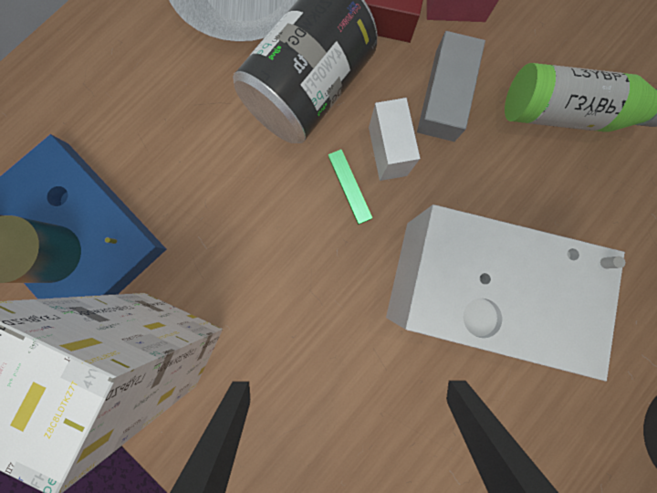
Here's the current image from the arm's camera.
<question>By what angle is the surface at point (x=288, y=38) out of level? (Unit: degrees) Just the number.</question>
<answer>8</answer>
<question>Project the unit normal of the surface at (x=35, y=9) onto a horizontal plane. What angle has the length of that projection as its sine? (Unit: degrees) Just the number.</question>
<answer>90</answer>
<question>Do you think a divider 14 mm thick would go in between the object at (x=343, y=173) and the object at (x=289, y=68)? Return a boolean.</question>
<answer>true</answer>
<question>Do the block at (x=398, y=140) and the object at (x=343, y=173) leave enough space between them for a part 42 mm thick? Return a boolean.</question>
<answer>false</answer>
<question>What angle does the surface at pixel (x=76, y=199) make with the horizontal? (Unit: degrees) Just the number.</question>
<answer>0</answer>
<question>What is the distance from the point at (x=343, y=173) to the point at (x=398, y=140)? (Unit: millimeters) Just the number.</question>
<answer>57</answer>
